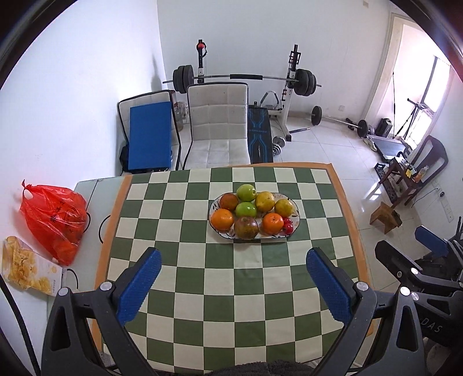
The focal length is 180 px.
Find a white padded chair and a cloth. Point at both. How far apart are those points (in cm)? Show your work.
White padded chair: pixel (218, 121), depth ≈ 115.2 cm
Cloth: pixel (220, 301), depth ≈ 40.7 cm
Gap across the image ≈ 79.4 cm
Depth gap = 115.2 - 40.7 = 74.5 cm
Total distance = √(gap across the image² + depth gap²) = √(79.4² + 74.5²) = 108.9 cm
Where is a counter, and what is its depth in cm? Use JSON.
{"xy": [318, 202], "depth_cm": 58.4}
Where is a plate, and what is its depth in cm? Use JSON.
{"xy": [294, 207], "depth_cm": 54.7}
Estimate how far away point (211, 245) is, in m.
0.50
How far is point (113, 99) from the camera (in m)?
0.86
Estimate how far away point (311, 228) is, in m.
0.53
